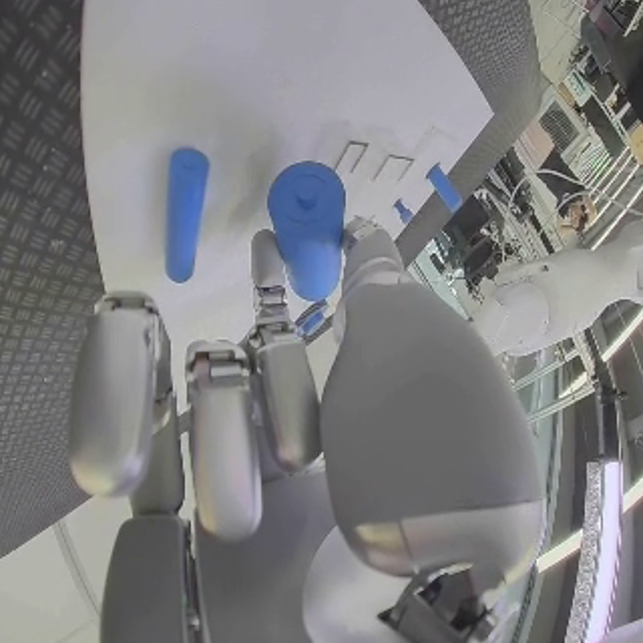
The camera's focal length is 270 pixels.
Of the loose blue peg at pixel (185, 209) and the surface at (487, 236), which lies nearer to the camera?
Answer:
The loose blue peg at pixel (185, 209).
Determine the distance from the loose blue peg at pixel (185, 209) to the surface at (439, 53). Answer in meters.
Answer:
About 0.16 meters.
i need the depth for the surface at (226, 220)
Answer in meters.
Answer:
About 0.13 meters.
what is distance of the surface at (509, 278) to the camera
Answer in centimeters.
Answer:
About 34 centimeters.
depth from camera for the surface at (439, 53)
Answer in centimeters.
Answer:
About 13 centimeters.
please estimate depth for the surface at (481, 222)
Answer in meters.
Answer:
About 1.64 meters.
